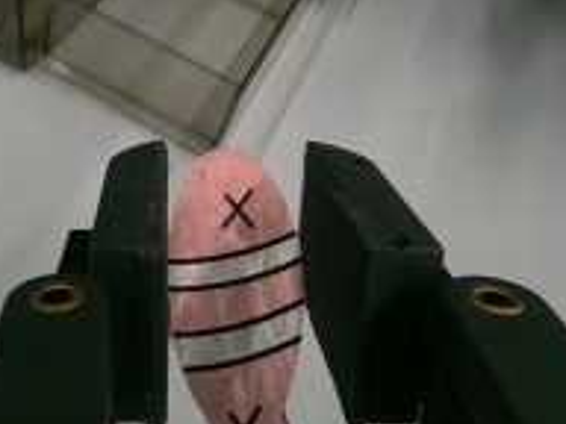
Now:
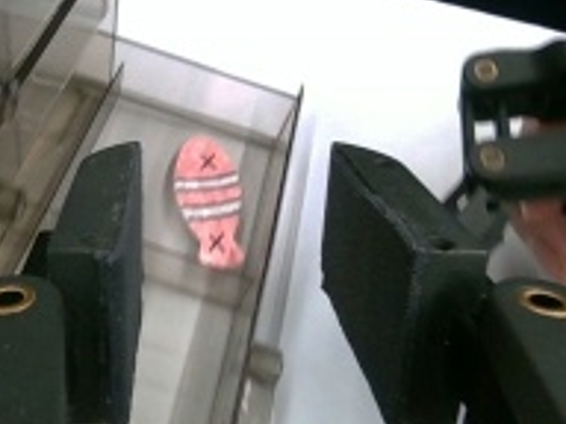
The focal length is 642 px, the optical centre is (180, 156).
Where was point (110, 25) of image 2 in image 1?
out of view
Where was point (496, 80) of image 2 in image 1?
moved
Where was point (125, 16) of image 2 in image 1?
out of view
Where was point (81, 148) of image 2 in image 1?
out of view
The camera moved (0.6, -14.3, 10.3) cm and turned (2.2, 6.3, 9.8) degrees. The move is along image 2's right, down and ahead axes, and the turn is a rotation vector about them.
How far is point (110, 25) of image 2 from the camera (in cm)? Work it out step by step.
Same point in image 1: out of view, so can't triangulate
Depth ≈ 23.2 cm
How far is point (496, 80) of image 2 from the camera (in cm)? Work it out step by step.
Same point in image 1: it moved, so can't triangulate
Depth ≈ 14.1 cm
